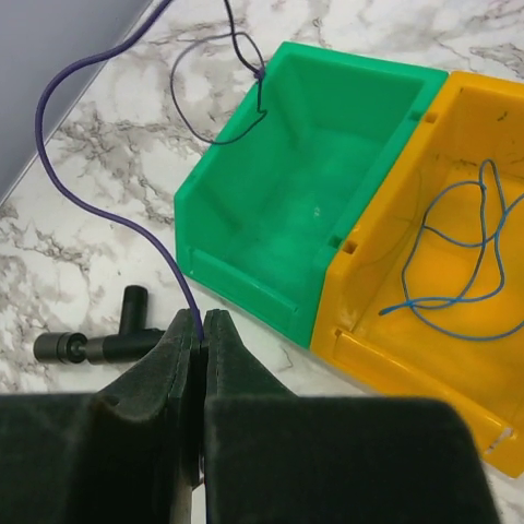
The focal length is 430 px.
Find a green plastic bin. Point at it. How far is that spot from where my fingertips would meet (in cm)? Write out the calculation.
Where the fingertips would meet: at (205, 321), depth ≈ 14.9 cm
Green plastic bin: at (270, 202), depth ≈ 35.3 cm
Forward = object depth − fingertip depth = 35.3 − 14.9 = 20.4 cm
Right of the fingertips ≈ 4.5 cm
Down from the fingertips ≈ -7.1 cm
Distance = √(forward² + right² + down²) = √(20.4² + 4.5² + (-7.1)²) = 22.1 cm
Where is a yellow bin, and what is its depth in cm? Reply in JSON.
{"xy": [508, 384], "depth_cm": 24.2}
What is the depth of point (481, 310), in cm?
26.1
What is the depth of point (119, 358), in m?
0.339
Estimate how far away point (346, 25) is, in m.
0.402
